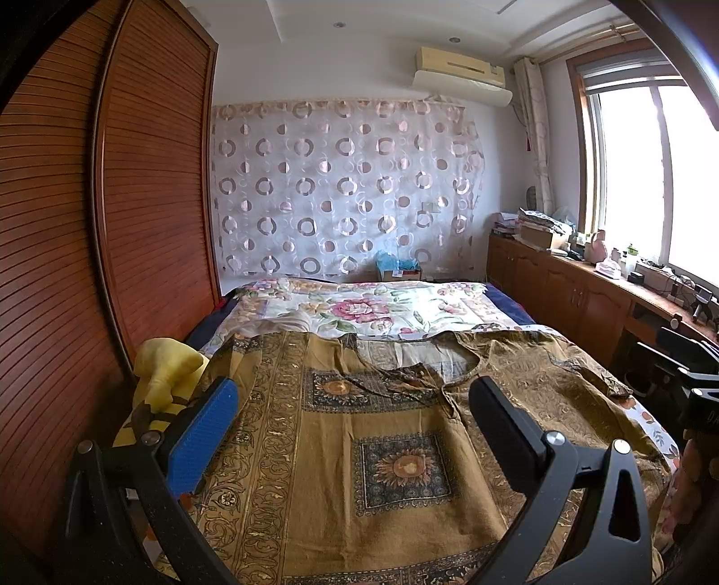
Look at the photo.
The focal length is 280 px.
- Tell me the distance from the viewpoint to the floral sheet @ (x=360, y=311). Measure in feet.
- ~4.1 feet
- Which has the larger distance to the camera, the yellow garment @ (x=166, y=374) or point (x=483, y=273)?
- point (x=483, y=273)
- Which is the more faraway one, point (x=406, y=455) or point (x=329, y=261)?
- point (x=329, y=261)
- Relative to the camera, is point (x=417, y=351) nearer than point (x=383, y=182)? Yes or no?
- yes
